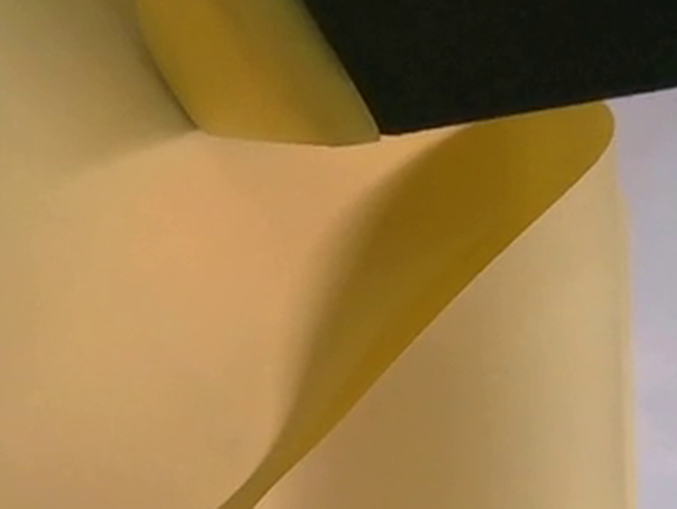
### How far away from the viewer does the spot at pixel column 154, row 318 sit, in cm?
I'd estimate 10.0cm.

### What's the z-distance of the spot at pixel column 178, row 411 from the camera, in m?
Maybe 0.098m.

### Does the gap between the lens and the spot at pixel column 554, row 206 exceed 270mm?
no

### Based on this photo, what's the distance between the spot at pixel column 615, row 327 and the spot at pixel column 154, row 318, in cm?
Just about 6.2cm.

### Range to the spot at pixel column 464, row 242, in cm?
Depth: 11.9cm.

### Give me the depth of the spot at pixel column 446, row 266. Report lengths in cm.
That's 11.7cm.

